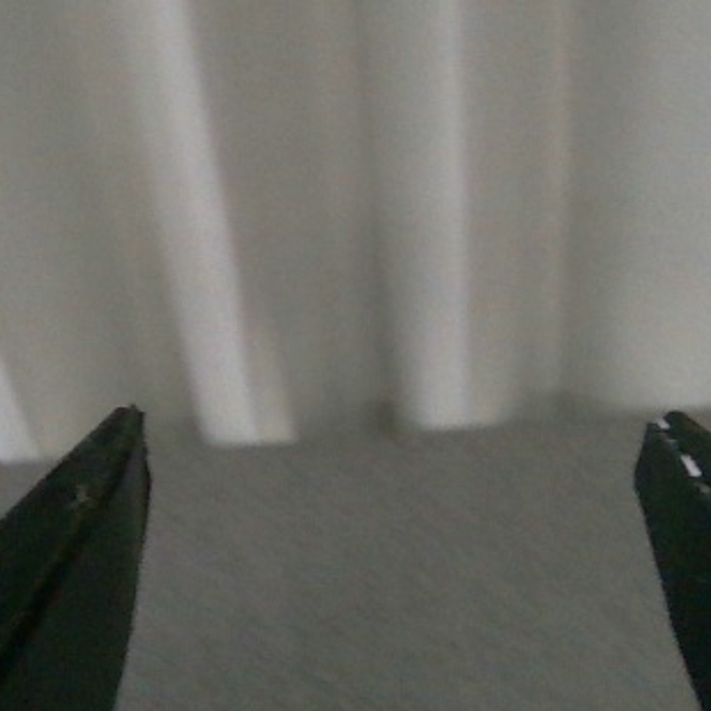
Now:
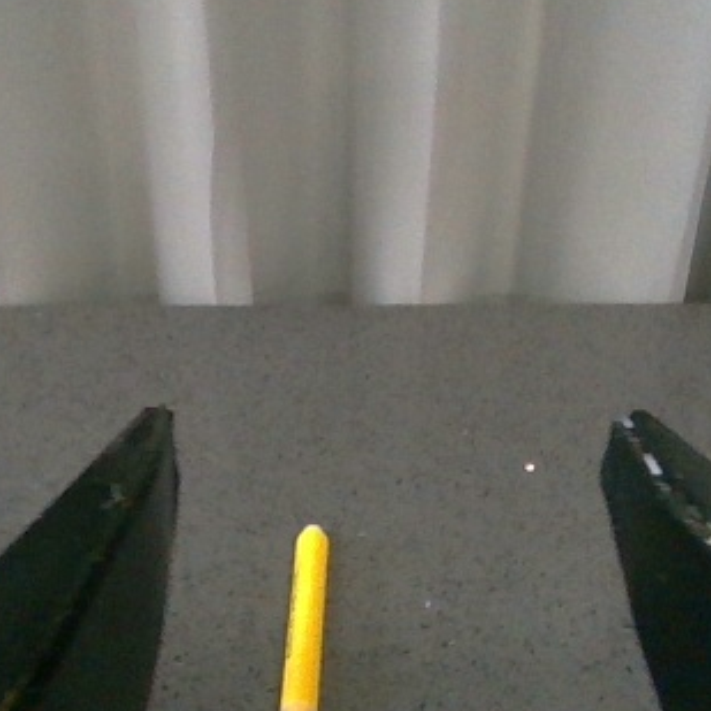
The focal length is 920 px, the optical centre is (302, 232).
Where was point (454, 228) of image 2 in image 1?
[495, 350]
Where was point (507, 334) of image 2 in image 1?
[559, 458]
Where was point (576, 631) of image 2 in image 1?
out of view
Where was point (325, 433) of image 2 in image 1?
[379, 597]
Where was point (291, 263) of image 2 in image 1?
[330, 391]
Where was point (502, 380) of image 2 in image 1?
[559, 517]
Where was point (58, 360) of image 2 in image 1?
hidden
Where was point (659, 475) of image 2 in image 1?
on the gripper
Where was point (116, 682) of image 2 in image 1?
on the gripper
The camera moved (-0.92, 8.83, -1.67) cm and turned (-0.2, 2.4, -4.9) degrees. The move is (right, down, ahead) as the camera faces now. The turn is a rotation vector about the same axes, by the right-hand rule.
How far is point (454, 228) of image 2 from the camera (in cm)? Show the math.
Same point in image 1: (495, 350)
Lens distortion: small
With the camera's turn undone = (495, 350) rotated by (0.2, -2.4, 4.9) degrees = (445, 360)
Shift in y = 360 − 228 = 132 px
Pixels from centre = 360 − 232 = 128 px
Depth = (focal length × move down − pixels from centre × move ahead) / shift = (920 × 8.83 − 128 × (-1.67)) / 132 = (8123.6 − (-213.76)) / 132 = 8337.36 / 132 = 63.2 cm
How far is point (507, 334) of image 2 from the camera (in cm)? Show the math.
Same point in image 1: (559, 458)
Lens distortion: small
With the camera's turn undone = (559, 458) rotated by (0.2, -2.4, 4.9) degrees = (498, 472)
Shift in y = 472 − 334 = 138 px
Pixels from centre = 472 − 232 = 240 px
Depth = (focal length × move down − pixels from centre × move ahead) / shift = (920 × 8.83 − 240 × (-1.67)) / 138 = (8123.6 − (-400.8)) / 138 = 8524.4 / 138 = 61.8 cm
